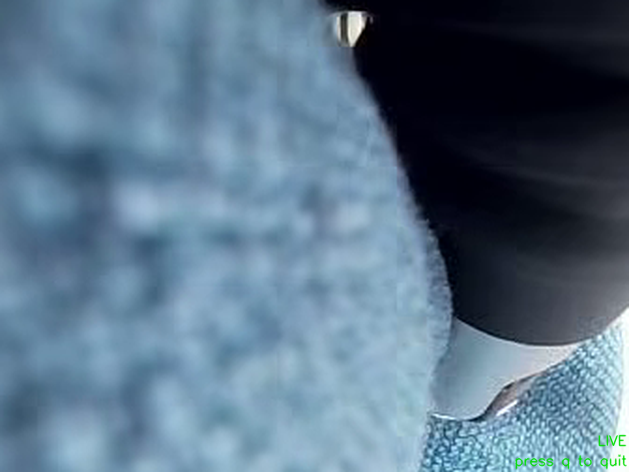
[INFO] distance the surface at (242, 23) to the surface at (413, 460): 4.7cm
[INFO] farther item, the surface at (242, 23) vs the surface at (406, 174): the surface at (406, 174)
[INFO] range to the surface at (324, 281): 5.0cm
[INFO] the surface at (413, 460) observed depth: 6.1cm
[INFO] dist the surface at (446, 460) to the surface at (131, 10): 8.6cm
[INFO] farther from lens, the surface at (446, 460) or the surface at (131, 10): the surface at (446, 460)
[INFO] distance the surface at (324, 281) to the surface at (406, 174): 2.4cm
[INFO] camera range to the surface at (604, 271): 6.9cm
